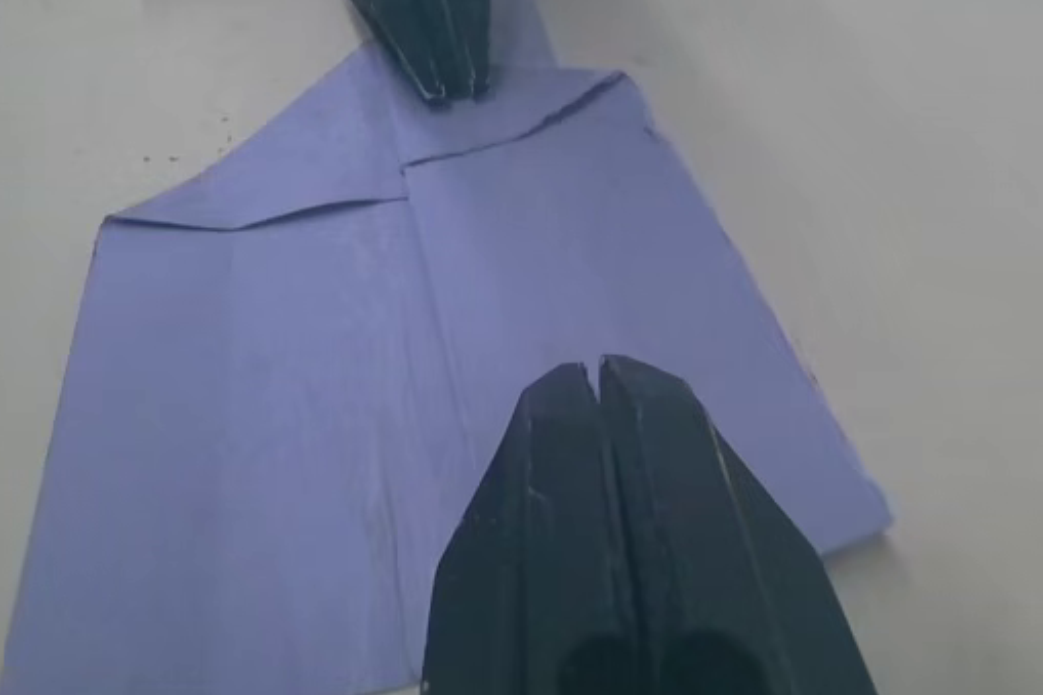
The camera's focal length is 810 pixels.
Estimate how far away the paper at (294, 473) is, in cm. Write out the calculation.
Actual size ≈ 11.1 cm
Opposite edges: (7, 645), (714, 222)
Apparent size = √((714 - 7)² + (645 - 222)²) = 824 px
Distance from the camera = focal length × actual size / apparent size = 810 × 11.1 / 824 = 10.9 cm
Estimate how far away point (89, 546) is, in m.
0.098
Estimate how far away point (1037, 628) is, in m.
0.093
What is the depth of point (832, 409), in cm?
10.7
